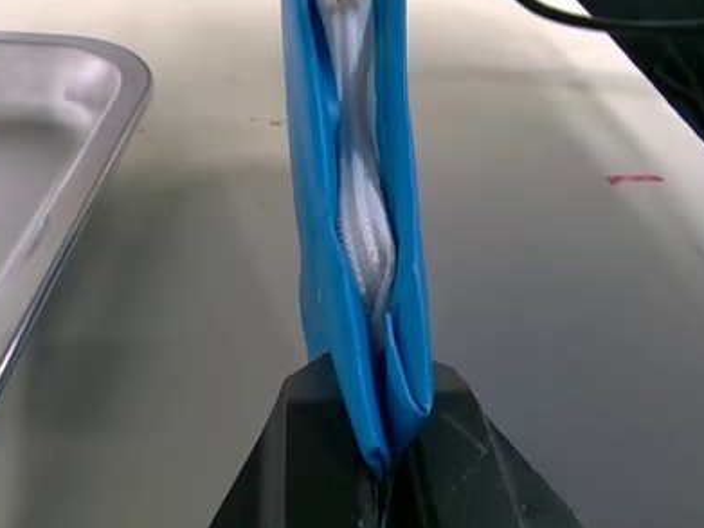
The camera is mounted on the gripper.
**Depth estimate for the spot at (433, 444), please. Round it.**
~7 cm

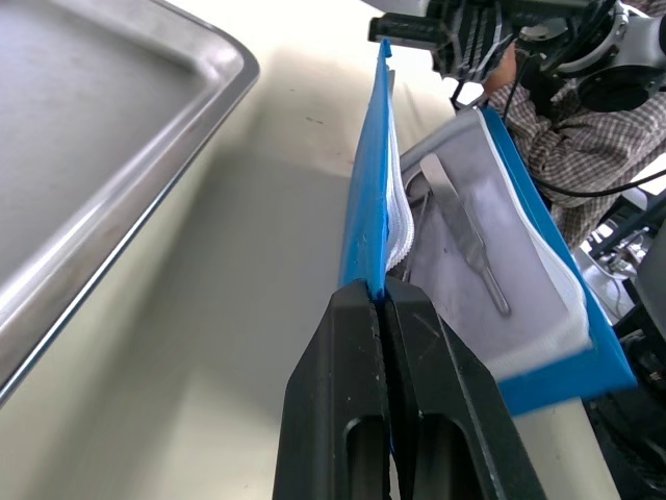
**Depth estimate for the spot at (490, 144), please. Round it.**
~19 cm

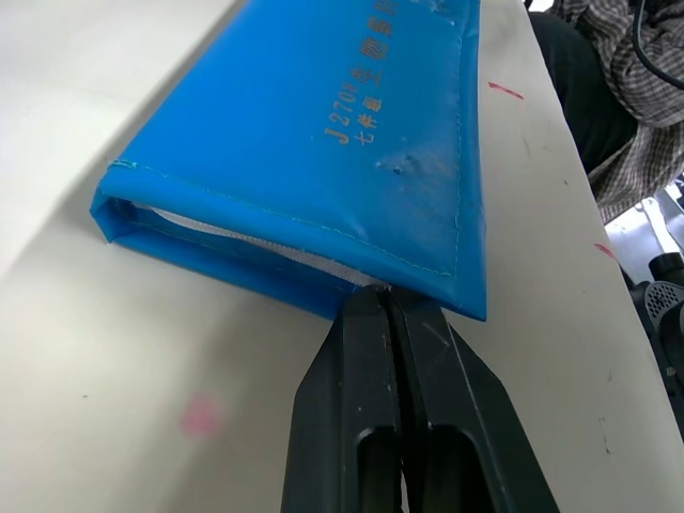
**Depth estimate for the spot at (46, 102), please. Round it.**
~11 cm

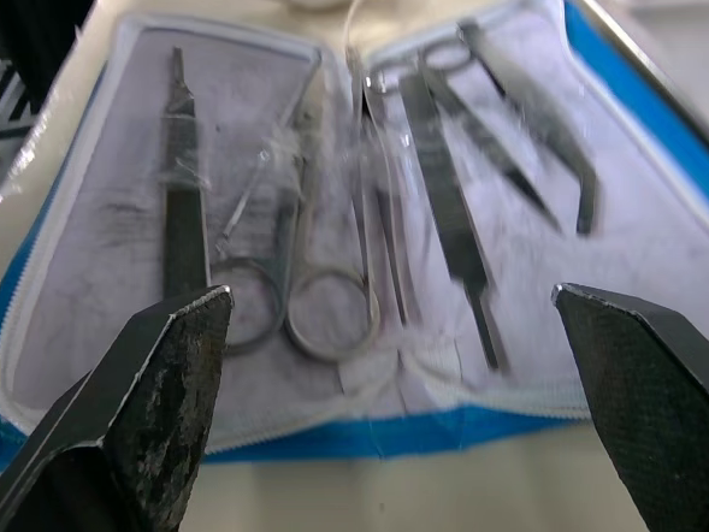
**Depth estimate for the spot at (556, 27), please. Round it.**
~18 cm

